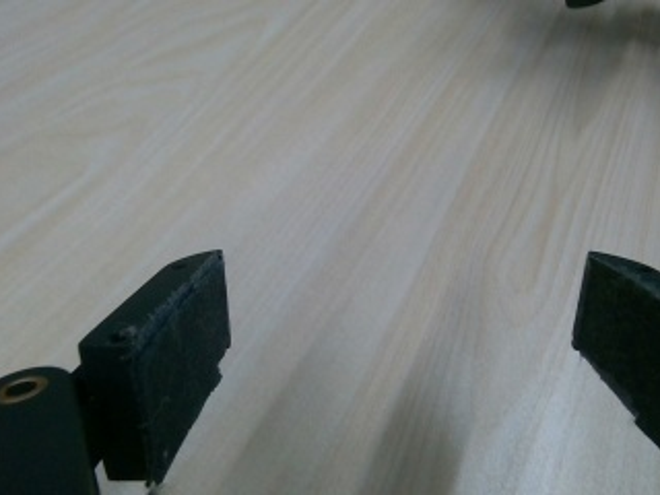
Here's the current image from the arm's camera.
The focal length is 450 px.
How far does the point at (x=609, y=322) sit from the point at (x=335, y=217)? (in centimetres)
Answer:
Around 10.2 centimetres.
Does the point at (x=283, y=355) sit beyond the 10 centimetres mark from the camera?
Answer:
Yes.
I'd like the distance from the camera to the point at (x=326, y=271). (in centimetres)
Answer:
Around 15.3 centimetres.
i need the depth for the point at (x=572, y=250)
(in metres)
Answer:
Around 0.164 metres.
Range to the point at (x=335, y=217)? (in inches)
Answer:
Around 6.6 inches.
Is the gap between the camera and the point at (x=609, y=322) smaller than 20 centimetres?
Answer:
Yes.
